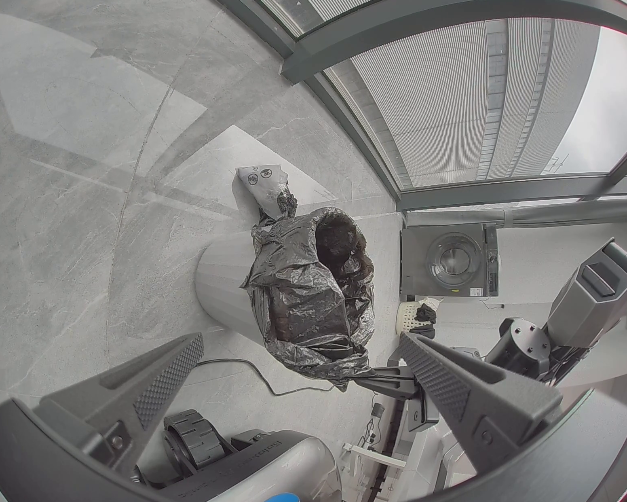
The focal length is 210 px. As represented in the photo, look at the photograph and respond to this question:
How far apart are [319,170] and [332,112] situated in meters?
0.33

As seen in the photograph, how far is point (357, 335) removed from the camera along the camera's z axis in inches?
10.76

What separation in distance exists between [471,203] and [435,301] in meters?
0.81

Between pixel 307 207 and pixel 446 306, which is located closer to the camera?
pixel 307 207

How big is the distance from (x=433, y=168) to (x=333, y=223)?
134.3cm

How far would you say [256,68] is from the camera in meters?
0.45

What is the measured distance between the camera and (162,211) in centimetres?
29.4

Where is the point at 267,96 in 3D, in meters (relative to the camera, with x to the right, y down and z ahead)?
(-0.126, -0.431, 0.485)

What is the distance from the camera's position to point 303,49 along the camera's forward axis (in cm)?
48.6

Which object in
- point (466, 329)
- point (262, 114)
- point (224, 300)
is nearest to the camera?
point (224, 300)

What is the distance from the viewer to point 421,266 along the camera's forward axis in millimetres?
1642

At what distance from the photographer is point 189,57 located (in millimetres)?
287

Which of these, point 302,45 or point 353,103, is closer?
point 302,45

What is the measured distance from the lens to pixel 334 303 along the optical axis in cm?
19.1

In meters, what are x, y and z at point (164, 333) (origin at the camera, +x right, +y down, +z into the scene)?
(-0.248, 0.145, 0.294)

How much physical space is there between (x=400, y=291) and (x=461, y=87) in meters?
1.51

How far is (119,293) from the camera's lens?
0.778ft

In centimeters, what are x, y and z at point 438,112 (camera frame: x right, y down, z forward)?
(59.4, -62.9, 77.2)

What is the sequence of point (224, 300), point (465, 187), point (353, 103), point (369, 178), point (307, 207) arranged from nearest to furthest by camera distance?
point (224, 300) < point (307, 207) < point (353, 103) < point (369, 178) < point (465, 187)

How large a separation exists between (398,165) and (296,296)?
4.645 ft

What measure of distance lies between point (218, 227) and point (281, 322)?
11.04 inches

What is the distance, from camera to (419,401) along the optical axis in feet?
0.63

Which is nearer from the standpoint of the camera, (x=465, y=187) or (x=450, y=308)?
(x=465, y=187)
